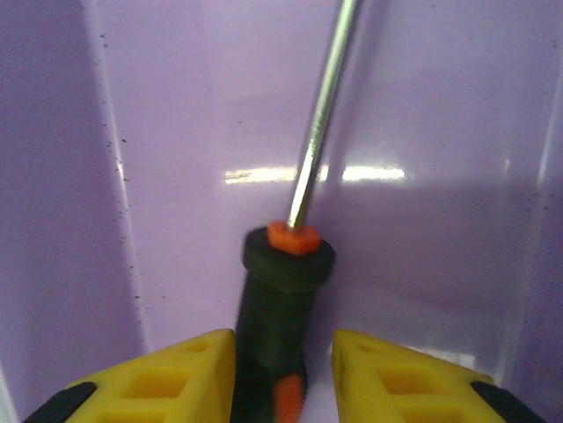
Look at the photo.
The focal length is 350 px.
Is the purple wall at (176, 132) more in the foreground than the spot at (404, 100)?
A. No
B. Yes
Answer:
A
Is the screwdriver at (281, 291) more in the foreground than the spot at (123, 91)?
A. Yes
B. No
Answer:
A
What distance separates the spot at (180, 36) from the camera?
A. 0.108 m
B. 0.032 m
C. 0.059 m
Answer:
A
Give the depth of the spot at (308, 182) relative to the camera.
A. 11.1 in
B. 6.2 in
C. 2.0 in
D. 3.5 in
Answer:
D
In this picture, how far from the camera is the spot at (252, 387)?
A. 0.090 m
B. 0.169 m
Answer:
A
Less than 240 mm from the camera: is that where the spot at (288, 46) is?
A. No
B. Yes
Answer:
B
